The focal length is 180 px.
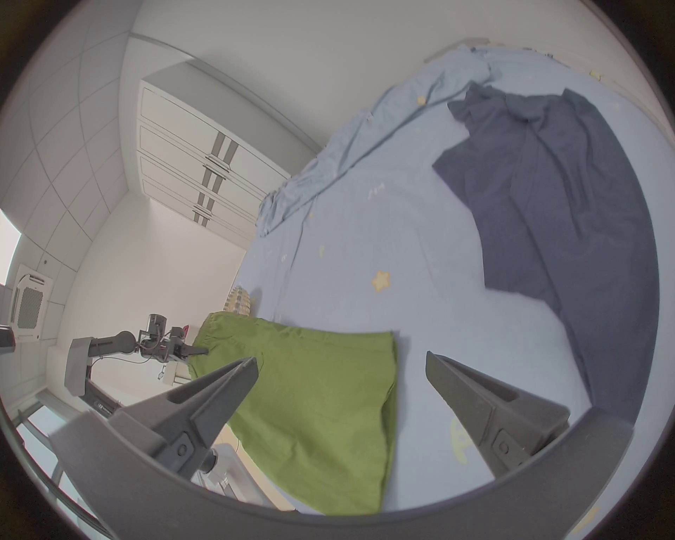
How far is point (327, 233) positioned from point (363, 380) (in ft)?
1.229

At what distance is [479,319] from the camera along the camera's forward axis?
0.162 metres

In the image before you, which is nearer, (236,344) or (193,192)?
(236,344)

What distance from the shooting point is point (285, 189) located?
0.973m

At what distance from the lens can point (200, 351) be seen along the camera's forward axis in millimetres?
380

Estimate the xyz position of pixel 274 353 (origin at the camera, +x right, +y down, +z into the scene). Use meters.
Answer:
(-0.132, 0.177, 0.355)

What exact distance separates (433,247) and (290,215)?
2.465 ft

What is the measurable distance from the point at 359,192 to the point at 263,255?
65.0cm

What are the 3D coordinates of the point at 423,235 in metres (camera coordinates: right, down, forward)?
(0.135, -0.054, 0.266)

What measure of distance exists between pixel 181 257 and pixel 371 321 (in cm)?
383.7

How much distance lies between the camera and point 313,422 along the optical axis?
0.776 feet

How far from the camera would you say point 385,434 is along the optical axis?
0.167 m

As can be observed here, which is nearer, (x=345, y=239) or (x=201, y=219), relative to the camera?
(x=345, y=239)

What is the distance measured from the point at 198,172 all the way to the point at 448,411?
81.73 inches

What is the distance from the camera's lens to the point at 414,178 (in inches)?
13.08

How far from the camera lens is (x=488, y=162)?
0.204 metres

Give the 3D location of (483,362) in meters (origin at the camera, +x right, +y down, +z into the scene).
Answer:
(0.148, 0.094, 0.140)

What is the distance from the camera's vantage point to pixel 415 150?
370 mm

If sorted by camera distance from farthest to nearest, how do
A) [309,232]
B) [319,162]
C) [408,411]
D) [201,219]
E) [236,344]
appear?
[201,219] → [319,162] → [309,232] → [236,344] → [408,411]

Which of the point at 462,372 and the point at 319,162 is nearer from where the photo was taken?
the point at 462,372

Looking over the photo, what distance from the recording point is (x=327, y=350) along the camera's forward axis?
0.293m

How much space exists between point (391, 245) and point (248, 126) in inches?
59.60

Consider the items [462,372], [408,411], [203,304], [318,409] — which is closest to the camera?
[462,372]
